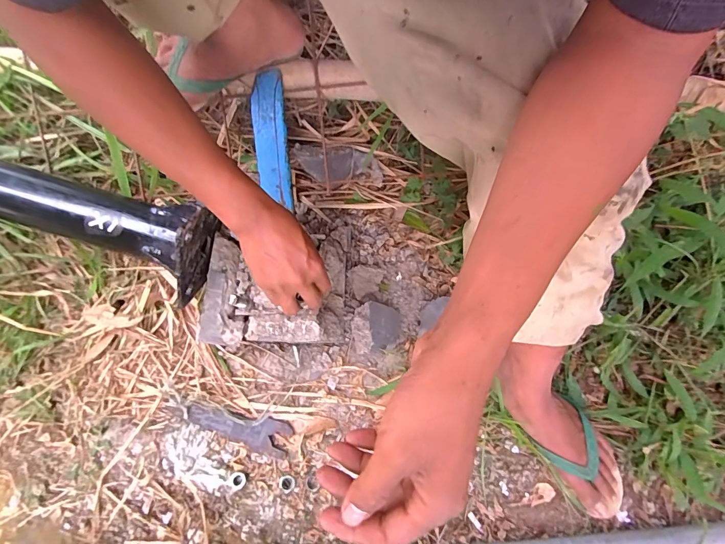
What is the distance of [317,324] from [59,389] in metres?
0.458

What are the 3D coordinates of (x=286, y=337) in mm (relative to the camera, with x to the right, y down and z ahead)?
(-115, 99, 564)

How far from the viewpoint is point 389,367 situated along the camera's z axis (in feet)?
2.171

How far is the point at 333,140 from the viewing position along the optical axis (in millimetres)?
672

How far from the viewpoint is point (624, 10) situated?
22.9cm

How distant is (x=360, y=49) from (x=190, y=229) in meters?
0.317

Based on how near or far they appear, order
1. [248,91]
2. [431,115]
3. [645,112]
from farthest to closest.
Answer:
[248,91] → [431,115] → [645,112]

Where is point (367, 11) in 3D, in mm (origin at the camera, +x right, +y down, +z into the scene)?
(6, -275, 394)

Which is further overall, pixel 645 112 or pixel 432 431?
pixel 645 112

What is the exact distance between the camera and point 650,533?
545 millimetres

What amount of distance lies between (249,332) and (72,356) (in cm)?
34.7

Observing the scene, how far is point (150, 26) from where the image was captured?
445mm

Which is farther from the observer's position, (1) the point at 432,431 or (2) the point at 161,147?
(2) the point at 161,147

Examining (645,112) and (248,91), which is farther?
(248,91)

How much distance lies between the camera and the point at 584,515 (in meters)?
0.582

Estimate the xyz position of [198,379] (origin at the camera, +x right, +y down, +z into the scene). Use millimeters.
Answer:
(-280, 182, 634)

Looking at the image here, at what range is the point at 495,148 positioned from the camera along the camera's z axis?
34.7cm

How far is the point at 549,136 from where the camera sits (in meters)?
0.247

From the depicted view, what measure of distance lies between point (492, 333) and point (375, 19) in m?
0.354

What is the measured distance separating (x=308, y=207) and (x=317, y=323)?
232 millimetres

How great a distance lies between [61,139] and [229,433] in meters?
0.570

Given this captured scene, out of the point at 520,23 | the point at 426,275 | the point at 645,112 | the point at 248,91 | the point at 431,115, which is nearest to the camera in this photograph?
the point at 645,112

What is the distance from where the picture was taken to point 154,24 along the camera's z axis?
444mm
